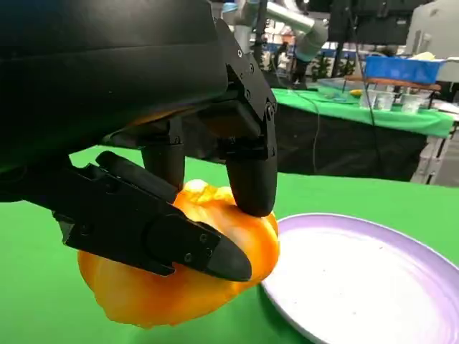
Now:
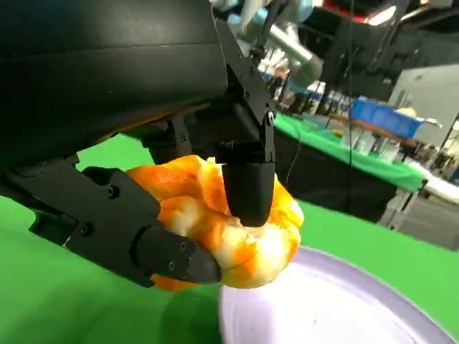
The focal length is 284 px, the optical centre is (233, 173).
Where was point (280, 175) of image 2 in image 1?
[305, 149]
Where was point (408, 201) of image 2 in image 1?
[442, 146]
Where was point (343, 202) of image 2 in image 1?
[374, 162]
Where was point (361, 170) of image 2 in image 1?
[386, 127]
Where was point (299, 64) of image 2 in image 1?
[302, 32]
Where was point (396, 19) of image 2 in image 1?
out of view
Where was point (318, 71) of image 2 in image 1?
[324, 35]
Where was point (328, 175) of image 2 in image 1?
[353, 140]
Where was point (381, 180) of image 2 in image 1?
[408, 133]
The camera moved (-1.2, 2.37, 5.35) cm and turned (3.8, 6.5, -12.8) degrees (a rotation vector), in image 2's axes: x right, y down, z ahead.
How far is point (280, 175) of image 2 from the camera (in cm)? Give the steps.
Same point in image 1: (305, 149)
Lens distortion: small
With the camera's turn undone = (305, 149) rotated by (-3.8, -6.5, 12.8) degrees = (273, 181)
Shift in x = 273 - 280 = -7 px, too small to triangulate
Depth ≈ 93.6 cm
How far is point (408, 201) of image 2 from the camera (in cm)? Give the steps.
Same point in image 1: (442, 146)
Lens distortion: small
With the camera's turn undone = (442, 146) rotated by (-3.8, -6.5, 12.8) degrees = (395, 206)
Shift in x = 395 - 408 = -13 px
Pixels from centre = 395 - 233 = 162 px
Depth = (focal length × move right - pixels from centre × move ahead) / shift = (284 × (-1.2) - 162 × 5.35) / (-13) = (-340.8 - 866.7) / (-13) = -1207.5 / (-13) = 92.9 cm
